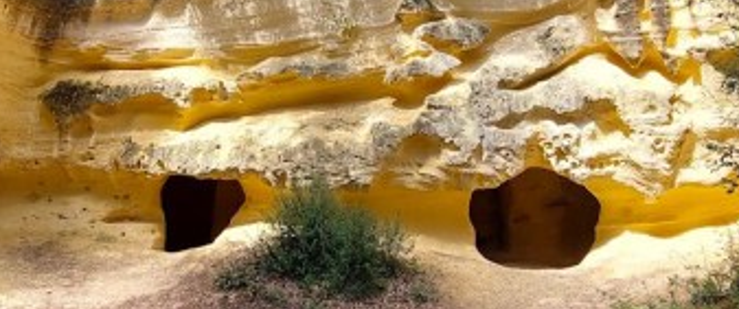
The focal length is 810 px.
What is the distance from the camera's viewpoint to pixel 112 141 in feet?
35.2

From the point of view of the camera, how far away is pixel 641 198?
944 cm

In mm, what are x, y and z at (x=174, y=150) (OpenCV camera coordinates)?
(-2579, -55, 10477)

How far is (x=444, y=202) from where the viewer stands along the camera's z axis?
10.1 metres

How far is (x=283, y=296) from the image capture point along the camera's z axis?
814cm

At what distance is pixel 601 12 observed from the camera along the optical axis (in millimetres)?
9828

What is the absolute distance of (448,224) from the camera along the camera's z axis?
400 inches

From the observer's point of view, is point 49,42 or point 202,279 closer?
point 202,279

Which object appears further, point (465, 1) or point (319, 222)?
point (465, 1)

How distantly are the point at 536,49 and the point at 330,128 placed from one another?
8.77ft

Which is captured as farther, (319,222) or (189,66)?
(189,66)

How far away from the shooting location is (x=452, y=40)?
32.7 ft

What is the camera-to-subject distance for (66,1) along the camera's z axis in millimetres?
10911

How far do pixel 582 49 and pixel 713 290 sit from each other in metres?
4.21

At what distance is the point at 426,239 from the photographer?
32.8 ft

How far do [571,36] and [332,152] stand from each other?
3168 millimetres

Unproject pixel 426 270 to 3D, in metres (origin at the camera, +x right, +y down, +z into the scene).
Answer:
(0.60, 1.25, 8.93)

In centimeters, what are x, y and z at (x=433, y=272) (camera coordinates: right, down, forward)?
(67, 127, 894)

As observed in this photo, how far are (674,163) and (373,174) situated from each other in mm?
3282

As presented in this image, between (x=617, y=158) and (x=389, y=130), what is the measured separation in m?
2.57

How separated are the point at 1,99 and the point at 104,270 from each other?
2952mm
